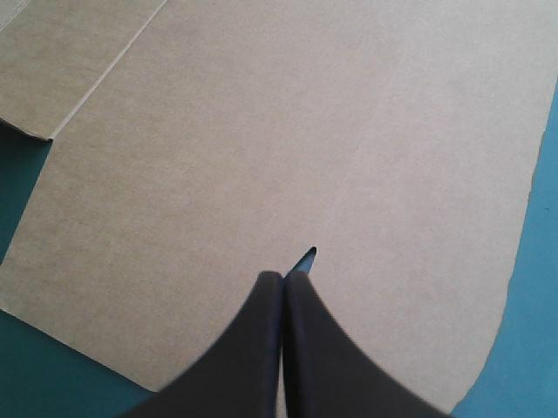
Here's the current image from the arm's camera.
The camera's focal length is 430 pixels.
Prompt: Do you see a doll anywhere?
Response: No

Prompt: Any small slit in view?
Response: Yes

